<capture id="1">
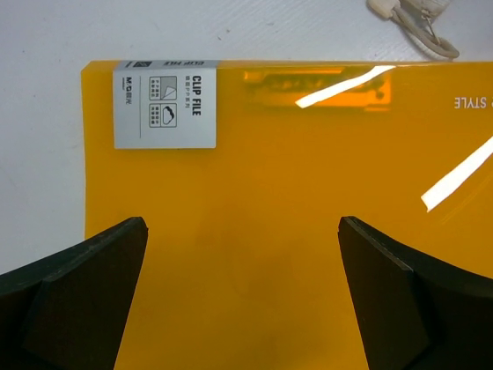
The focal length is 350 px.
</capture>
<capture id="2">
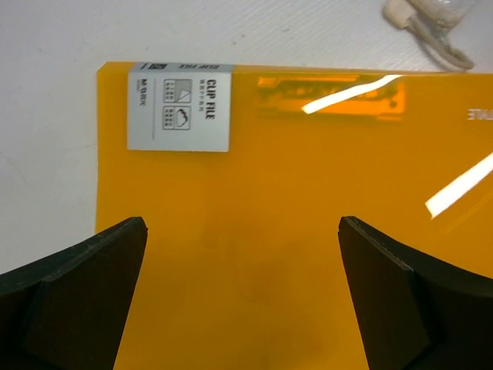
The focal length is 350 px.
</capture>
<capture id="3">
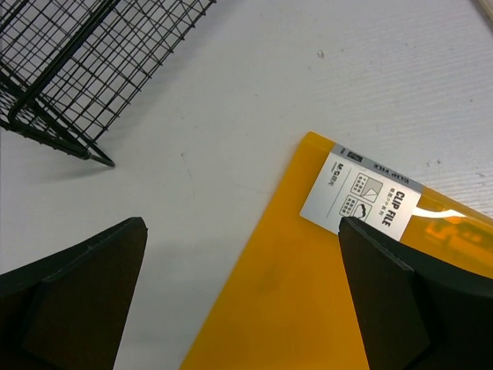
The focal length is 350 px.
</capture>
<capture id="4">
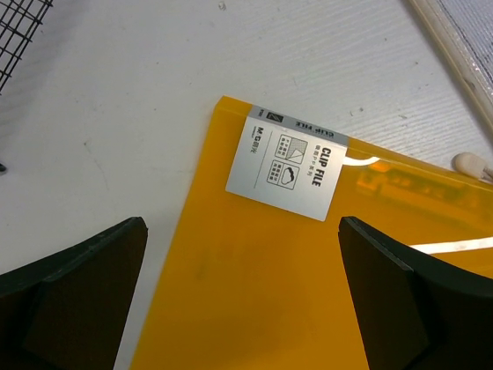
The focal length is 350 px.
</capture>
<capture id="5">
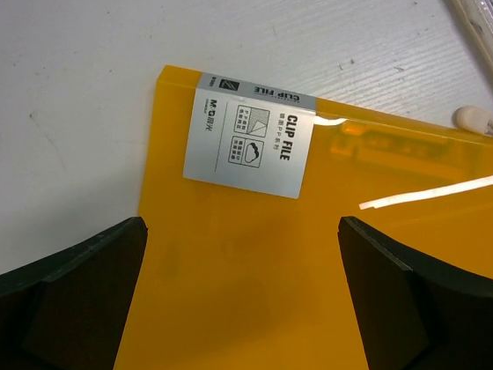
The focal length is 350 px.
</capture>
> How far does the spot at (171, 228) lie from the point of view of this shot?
It's 0.218 metres away.
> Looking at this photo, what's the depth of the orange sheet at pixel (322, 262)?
The depth is 0.218 metres.
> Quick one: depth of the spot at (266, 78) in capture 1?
Approximately 0.228 metres.
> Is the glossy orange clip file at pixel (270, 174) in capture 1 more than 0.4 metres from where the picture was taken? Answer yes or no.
No.
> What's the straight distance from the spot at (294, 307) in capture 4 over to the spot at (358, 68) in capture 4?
~0.174 metres
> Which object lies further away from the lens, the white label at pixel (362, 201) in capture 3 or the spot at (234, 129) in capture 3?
The spot at (234, 129) in capture 3, I'd say.
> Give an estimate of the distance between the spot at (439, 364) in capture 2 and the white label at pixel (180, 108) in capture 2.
Somewhere around 0.200 metres.
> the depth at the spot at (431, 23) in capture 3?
Close to 0.271 metres.
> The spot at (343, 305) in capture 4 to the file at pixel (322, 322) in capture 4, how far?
About 0.019 metres.
